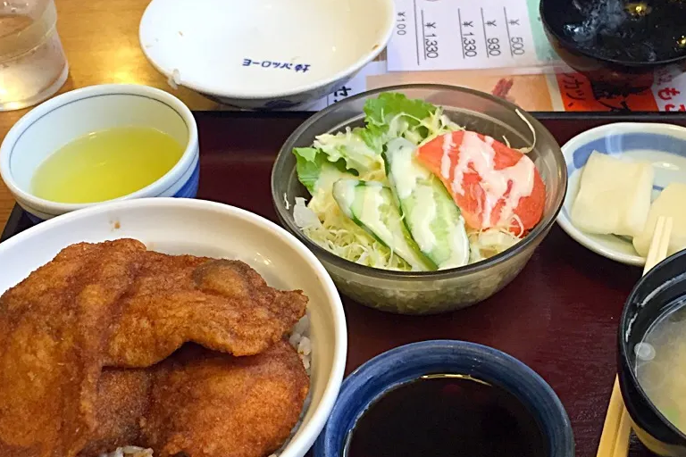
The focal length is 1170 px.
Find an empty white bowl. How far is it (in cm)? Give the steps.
Location: (267, 27)
Edges: (140, 41), (394, 14)
Size in the image = √((394 - 140)² + (41 - 14)²) = 255 px
Real size ≈ 14.9 cm
Depth = focal length · real size / size in the image = 1170 · 14.9 / 255 = 68.4 cm
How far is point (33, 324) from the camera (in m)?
0.458
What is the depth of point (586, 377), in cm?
51.3
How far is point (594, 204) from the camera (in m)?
0.564
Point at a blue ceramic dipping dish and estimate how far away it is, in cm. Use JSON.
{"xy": [415, 369], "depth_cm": 49.9}
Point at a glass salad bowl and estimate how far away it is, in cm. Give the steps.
Location: (442, 279)
Edges: (289, 231), (565, 172)
Size in the image = √((565 - 289)² + (231 - 172)²) = 282 px
Real size ≈ 13.0 cm
Depth = focal length · real size / size in the image = 1170 · 13.0 / 282 = 53.9 cm
